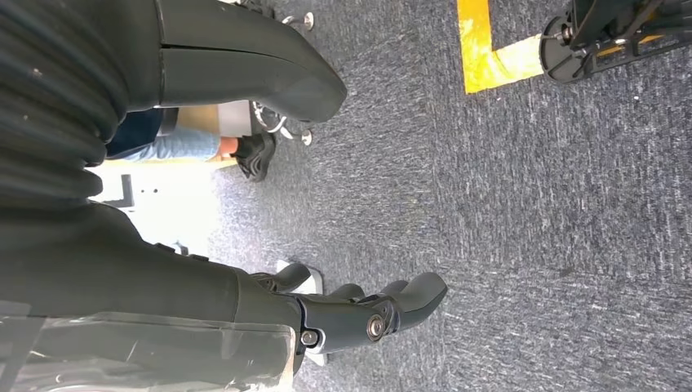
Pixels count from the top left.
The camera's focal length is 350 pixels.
Judging from the image, how far is the surface at x=267, y=226 from the carpet seen at x=530, y=205? No need to be exact. Write numbers in words. One thousand one hundred fifty-six millimetres
Judging from the image, how far is the surface at x=528, y=35 from the surface at x=633, y=333? No need to be exact. Write numbers in words. Four hundred eighty-eight millimetres
Judging from the image, how far is the surface at x=640, y=329 from the surface at x=340, y=272? No need to be exact. Write numbers in words. Seven hundred sixty-one millimetres
Judging from the image, how far is the surface at x=445, y=91 from the surface at x=648, y=357? No need to be exact. Write numbers in words. Five hundred forty-eight millimetres
